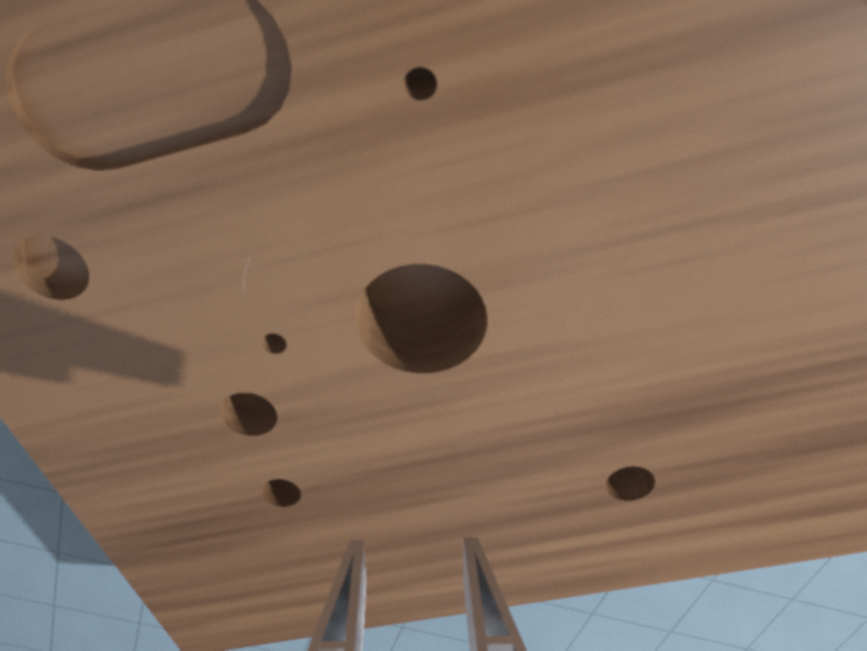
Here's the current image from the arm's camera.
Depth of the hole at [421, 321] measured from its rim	1.8 cm
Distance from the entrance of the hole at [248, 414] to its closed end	0.8 cm
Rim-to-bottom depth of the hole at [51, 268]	0.5 cm
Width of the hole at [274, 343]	0.5 cm
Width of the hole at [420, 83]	0.6 cm
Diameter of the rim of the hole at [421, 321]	2.7 cm
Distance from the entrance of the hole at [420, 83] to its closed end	1.0 cm
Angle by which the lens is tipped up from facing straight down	35°
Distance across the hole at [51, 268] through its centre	1.5 cm
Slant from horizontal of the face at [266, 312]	0°
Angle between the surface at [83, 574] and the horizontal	0°
